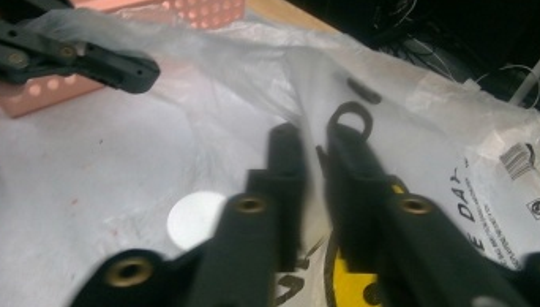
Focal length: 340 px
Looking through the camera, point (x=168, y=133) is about 31.9 centimeters away.
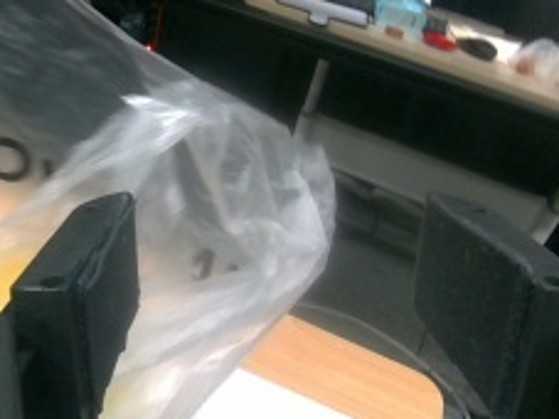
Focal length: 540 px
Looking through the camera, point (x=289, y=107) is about 165.6 centimeters away.
